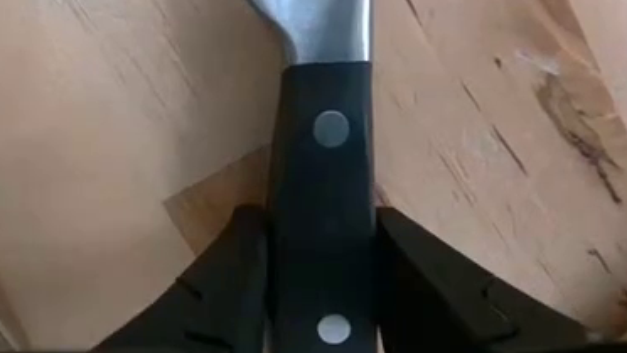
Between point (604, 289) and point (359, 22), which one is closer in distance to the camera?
point (359, 22)

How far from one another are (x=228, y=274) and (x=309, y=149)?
0.023 m

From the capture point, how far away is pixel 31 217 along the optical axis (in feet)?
0.316

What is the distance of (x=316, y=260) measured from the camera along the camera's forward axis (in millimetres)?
88

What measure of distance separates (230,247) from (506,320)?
41 millimetres

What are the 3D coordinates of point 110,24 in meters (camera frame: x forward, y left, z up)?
(0.088, 0.035, 0.026)

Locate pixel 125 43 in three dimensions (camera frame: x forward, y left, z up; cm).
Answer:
(8.9, 3.2, 2.3)

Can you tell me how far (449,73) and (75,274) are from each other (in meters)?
0.078

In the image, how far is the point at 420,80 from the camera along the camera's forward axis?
96mm

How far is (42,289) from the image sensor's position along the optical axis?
0.329 ft

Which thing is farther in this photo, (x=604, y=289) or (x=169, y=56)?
(x=604, y=289)

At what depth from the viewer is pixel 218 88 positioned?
0.305ft

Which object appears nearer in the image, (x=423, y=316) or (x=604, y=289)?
(x=423, y=316)

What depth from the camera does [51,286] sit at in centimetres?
10.0

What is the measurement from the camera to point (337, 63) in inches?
3.30

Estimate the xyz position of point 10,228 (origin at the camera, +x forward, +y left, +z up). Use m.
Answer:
(0.096, 0.056, -0.010)

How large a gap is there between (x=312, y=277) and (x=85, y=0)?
0.059 metres

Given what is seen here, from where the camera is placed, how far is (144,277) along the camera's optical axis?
0.333 feet

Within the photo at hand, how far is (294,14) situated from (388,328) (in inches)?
2.04

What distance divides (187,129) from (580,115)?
7.0 centimetres

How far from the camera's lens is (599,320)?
113 millimetres
